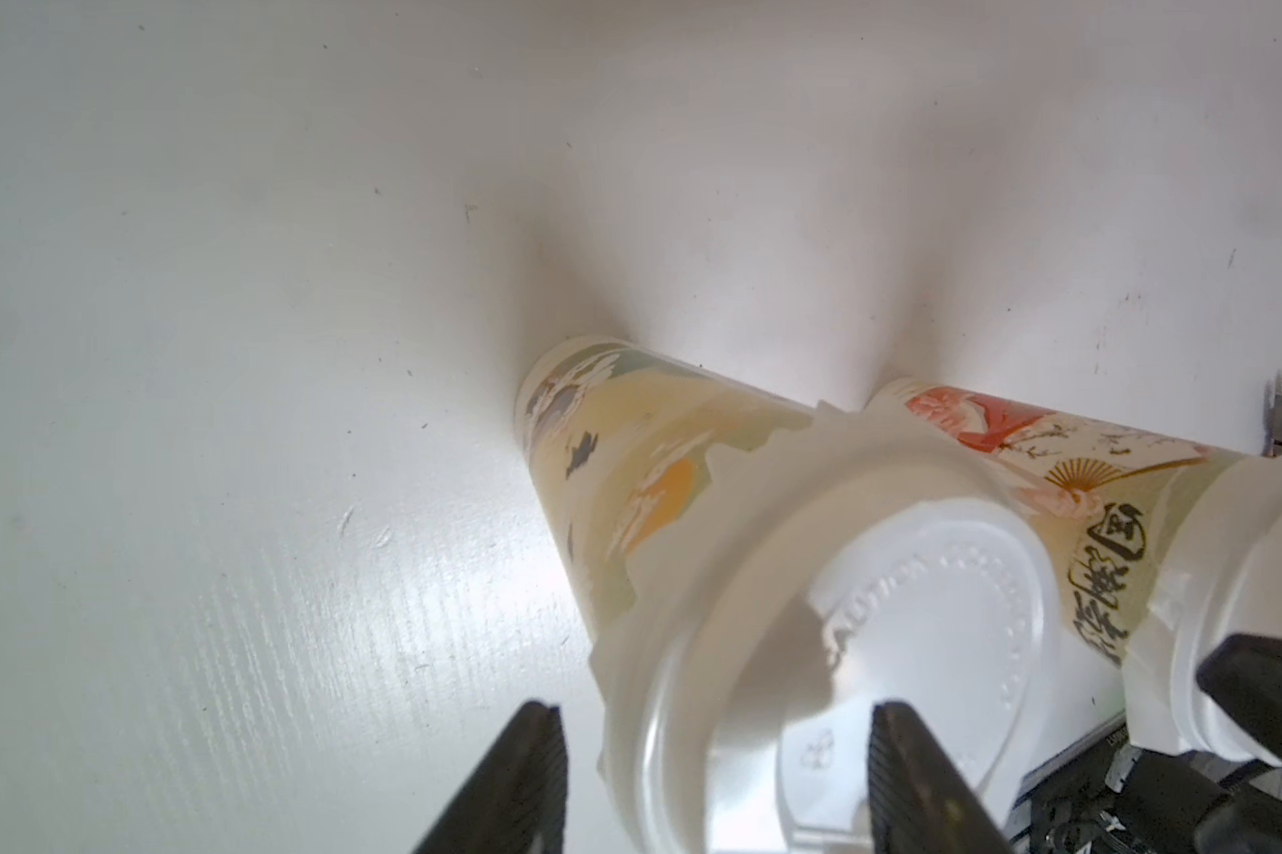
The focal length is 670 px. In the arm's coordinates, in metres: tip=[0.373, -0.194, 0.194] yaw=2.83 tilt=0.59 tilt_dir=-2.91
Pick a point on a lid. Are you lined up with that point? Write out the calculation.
Lid: pixel (884, 594)
Spot straight below the gripper: (699, 710)
Error right in the image ≈ 0.032 m
Error up in the image ≈ 0.011 m
Image right, in the arm's axes = (cos(yaw), sin(yaw)) = (cos(2.83), sin(2.83)) = (-0.952, 0.307)
Image up, in the arm's axes = (-sin(yaw), cos(yaw)) = (-0.307, -0.952)
Move = error right × image right + error up × image up = 0.032 × (-0.952, 0.307) + 0.011 × (-0.307, -0.952) = (-0.034, -0.001) m
New position = tip + move = (0.373, -0.194) + (-0.034, -0.001) = (0.339, -0.195) m
Length of the move = √((-0.034)² + (-0.001)²) = 0.034 m
Lined up (within 0.02 m)? 0.034 ≥ 0.02, so no
